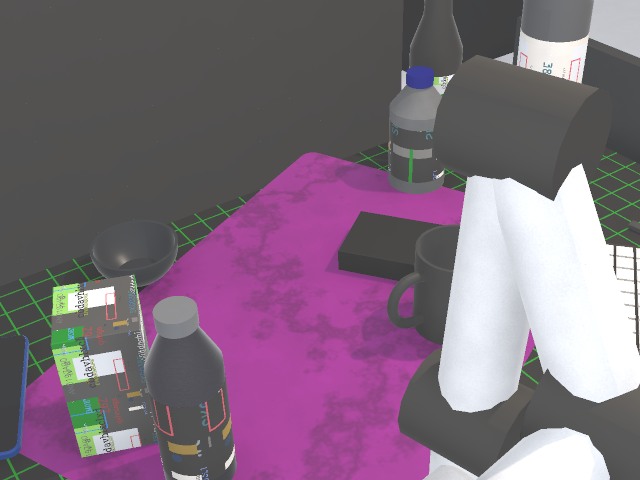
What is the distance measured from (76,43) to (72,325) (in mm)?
530

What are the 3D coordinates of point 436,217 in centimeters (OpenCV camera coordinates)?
(12.8, -2.5, 96.4)

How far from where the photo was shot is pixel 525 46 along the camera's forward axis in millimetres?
998

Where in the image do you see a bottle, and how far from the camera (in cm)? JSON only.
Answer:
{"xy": [189, 396], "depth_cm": 60.5}

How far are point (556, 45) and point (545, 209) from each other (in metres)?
0.639

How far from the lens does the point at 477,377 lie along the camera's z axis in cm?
45.7

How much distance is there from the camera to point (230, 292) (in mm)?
867

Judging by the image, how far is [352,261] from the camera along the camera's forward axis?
0.879 meters

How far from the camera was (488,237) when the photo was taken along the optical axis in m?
0.419

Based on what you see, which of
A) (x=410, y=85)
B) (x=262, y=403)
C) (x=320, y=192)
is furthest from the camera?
(x=320, y=192)

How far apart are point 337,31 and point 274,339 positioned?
624mm

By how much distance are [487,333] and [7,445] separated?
1.440ft

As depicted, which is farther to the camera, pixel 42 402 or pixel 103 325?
pixel 42 402

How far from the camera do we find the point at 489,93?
39.3cm

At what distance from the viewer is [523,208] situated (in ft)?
1.290

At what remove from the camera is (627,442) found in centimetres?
37.6

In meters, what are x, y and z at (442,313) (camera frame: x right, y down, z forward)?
(0.108, 0.065, 0.774)
